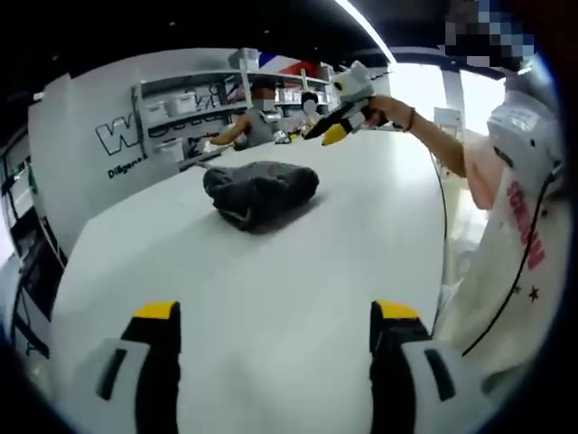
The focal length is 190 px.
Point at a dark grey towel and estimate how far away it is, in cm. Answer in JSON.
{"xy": [251, 193], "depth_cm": 29.4}
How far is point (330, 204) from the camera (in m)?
0.356
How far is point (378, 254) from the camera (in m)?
0.220
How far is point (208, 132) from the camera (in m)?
2.934
